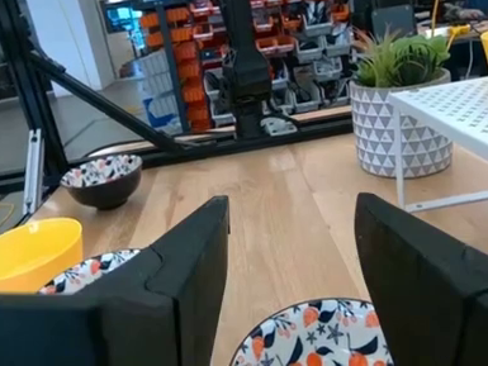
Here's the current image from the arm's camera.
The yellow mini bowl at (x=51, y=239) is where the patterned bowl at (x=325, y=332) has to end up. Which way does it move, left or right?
Left.
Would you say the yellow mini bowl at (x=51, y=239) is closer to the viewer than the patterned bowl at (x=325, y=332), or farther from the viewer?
Farther.
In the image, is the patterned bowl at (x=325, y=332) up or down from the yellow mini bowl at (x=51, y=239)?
Down.
